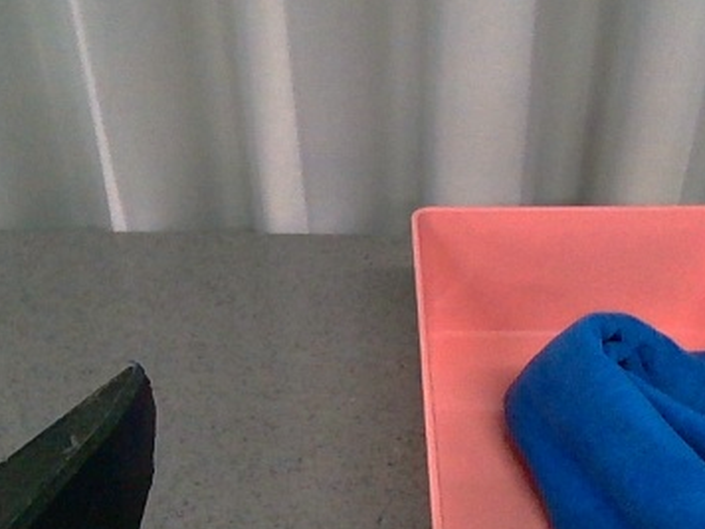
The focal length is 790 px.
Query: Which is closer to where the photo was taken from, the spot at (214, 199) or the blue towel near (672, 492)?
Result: blue towel near (672, 492)
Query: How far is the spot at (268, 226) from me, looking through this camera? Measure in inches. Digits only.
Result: 28.4
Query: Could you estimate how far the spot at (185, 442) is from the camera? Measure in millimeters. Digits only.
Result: 505
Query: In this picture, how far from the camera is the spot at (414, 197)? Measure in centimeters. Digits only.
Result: 73.2
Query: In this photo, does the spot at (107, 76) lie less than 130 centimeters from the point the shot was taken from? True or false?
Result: true
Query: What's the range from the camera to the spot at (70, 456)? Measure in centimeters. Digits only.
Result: 8.3
